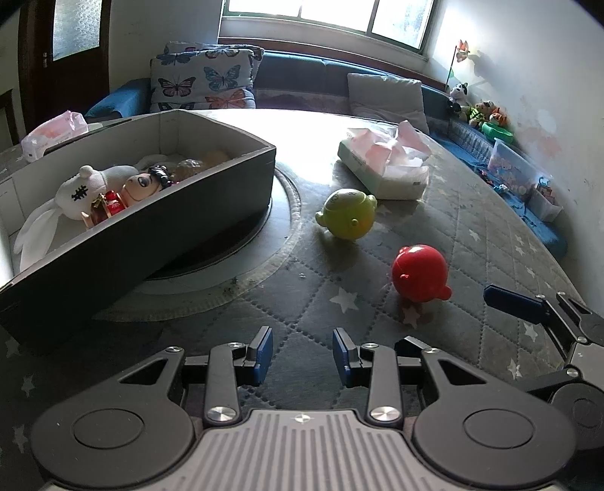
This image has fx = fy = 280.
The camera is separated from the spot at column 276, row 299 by 8.5 in.
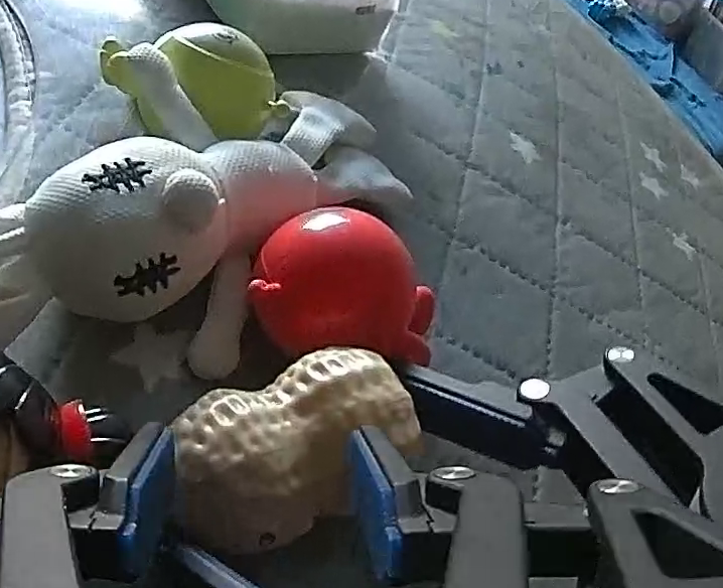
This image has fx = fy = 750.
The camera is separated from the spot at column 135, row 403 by 8.0 in.
